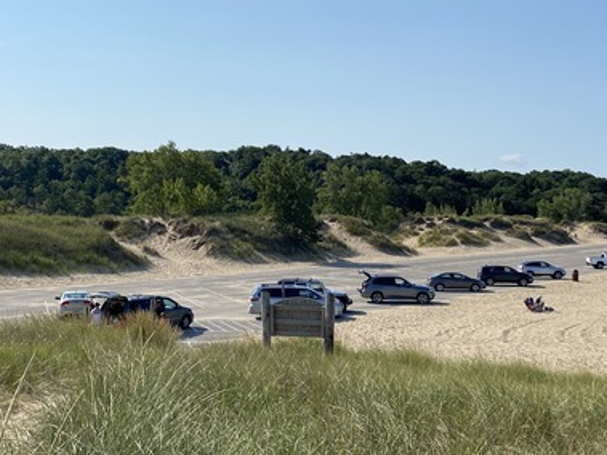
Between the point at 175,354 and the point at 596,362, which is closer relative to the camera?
the point at 175,354

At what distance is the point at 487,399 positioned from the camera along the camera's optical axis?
6.55 metres

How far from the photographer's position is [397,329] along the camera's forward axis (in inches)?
944

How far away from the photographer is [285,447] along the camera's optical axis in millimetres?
4309

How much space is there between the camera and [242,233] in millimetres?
56779

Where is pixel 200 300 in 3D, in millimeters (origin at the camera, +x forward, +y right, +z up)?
(32797, -4857, -3541)

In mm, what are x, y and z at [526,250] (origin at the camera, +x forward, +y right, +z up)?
(76660, 26700, -2845)

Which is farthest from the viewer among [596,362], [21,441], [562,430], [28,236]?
[28,236]

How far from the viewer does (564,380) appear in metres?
10.2

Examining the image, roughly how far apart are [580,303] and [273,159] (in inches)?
1332

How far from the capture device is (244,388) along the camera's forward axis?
22.5 ft

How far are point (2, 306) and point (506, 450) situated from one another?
28154mm

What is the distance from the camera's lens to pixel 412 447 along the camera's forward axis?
15.7 ft

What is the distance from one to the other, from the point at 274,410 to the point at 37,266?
1558 inches

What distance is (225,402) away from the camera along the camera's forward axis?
6070 mm

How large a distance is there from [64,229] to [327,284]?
20895mm

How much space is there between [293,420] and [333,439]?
22.7 inches

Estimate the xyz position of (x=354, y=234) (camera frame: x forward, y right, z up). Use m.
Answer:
(68.16, 5.42, -0.78)

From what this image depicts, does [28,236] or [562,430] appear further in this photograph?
[28,236]

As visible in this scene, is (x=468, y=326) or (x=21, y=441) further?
(x=468, y=326)

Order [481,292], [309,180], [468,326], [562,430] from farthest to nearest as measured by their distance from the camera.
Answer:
[309,180] → [481,292] → [468,326] → [562,430]

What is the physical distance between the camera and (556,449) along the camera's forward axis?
16.6ft

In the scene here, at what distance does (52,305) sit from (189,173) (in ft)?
163
